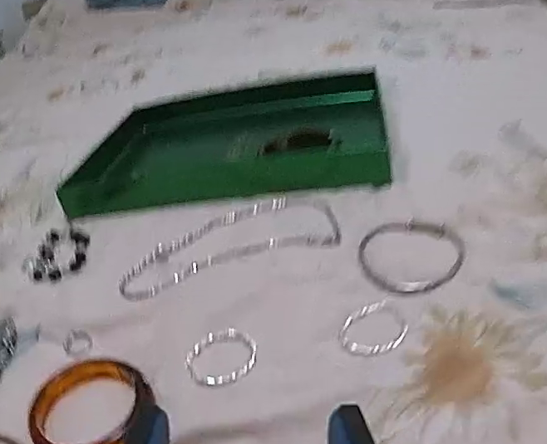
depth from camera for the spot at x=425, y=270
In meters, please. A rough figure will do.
I'd say 0.31 m.
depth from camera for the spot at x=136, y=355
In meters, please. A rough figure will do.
I'd say 0.29 m.
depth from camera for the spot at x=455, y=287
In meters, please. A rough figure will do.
I'd say 0.29 m.
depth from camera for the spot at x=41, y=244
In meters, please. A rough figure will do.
I'd say 0.42 m.
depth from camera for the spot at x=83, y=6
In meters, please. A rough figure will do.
I'd say 1.62 m.
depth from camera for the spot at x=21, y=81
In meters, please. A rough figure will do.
I'd say 1.21 m.
